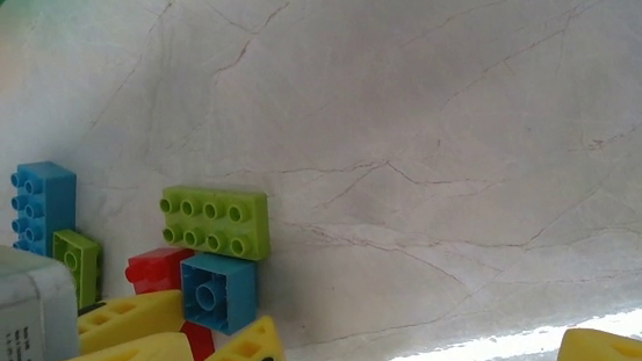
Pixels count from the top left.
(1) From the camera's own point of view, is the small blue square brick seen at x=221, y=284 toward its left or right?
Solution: Left.
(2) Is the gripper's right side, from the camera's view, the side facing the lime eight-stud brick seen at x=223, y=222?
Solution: No.
